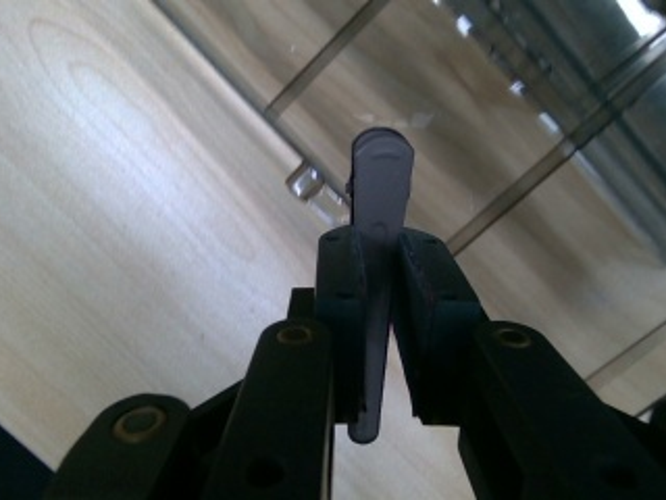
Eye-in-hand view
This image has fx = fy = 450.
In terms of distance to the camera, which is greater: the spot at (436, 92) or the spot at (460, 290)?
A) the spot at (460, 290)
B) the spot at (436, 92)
B) the spot at (436, 92)
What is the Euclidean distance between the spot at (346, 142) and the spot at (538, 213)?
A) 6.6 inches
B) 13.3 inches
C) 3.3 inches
C) 3.3 inches
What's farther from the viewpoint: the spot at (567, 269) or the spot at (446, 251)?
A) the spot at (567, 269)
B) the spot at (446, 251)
A) the spot at (567, 269)
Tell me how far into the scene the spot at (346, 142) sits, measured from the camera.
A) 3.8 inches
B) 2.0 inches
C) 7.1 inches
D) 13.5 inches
C) 7.1 inches
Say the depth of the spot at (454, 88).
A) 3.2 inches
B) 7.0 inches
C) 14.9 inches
B) 7.0 inches
